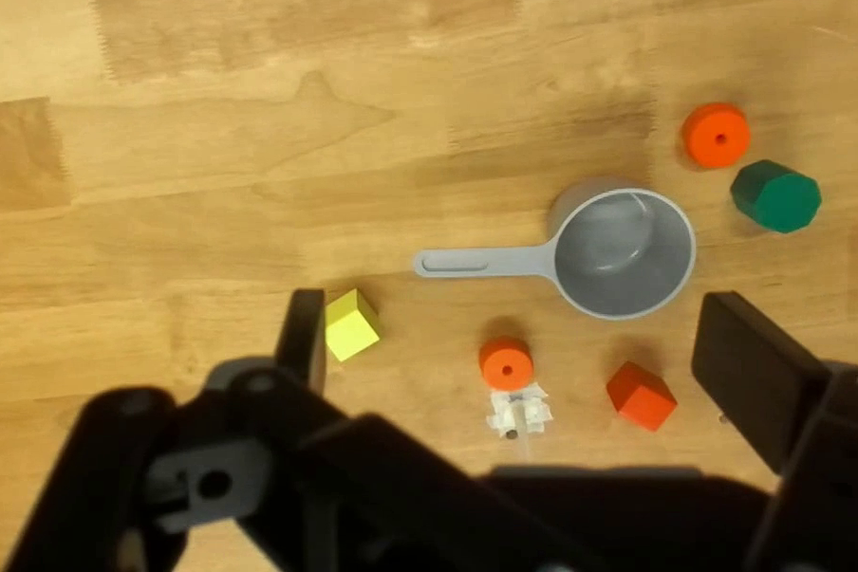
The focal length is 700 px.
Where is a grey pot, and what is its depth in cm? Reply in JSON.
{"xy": [624, 254], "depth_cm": 48.1}
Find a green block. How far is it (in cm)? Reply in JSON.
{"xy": [782, 198], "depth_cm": 42.7}
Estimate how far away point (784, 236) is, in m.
0.474
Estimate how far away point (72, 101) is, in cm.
46.9
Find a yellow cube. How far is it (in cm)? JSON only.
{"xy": [351, 326], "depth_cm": 48.2}
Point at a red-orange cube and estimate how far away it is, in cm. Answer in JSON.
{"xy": [643, 398], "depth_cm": 48.3}
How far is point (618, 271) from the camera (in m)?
0.478
